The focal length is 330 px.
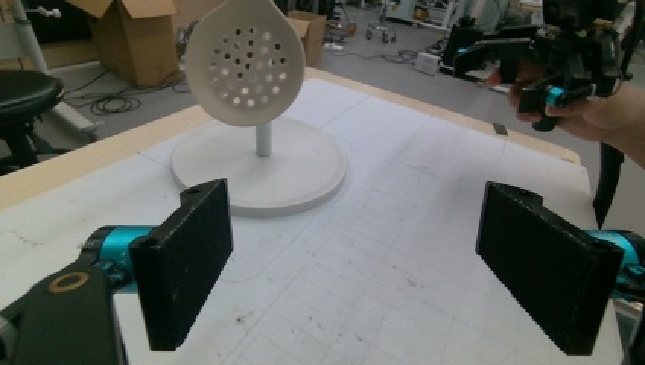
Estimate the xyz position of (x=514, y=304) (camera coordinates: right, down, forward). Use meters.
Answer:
(0.166, 0.106, 0.279)

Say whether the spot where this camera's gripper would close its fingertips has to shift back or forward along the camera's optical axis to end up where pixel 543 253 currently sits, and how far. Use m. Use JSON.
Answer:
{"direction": "back", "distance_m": 0.036}

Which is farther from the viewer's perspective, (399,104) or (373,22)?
(373,22)

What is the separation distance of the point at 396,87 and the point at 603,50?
7.922ft

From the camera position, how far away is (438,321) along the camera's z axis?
258mm

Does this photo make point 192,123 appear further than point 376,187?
Yes

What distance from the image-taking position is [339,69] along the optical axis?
2777 mm

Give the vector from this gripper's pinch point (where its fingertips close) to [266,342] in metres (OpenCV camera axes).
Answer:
(-0.048, 0.106, 0.116)

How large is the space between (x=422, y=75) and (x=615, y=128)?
2799 millimetres

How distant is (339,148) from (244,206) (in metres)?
0.168

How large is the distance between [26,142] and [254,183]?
999mm

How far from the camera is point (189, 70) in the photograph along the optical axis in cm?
27.2

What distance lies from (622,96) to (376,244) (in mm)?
298

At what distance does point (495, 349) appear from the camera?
0.803 feet

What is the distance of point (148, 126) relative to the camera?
0.480 meters

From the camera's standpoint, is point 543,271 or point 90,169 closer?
point 543,271

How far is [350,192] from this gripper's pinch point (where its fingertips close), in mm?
269

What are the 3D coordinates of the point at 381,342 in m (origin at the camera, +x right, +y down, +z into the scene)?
(0.044, 0.117, 0.238)

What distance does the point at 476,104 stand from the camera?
8.236 feet

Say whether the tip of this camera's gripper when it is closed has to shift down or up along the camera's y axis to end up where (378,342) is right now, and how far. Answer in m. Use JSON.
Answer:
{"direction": "down", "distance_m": 0.111}

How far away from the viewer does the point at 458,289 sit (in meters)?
0.286

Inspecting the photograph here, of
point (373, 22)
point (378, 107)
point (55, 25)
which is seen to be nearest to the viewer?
point (378, 107)

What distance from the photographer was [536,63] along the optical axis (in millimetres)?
336

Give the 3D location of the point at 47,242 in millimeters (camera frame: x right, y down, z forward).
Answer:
(-228, 51, 273)

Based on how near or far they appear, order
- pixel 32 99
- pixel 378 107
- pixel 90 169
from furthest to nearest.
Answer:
pixel 32 99
pixel 378 107
pixel 90 169

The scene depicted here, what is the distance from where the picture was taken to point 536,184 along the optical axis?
44.8 centimetres

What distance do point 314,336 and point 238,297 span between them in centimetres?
6.6
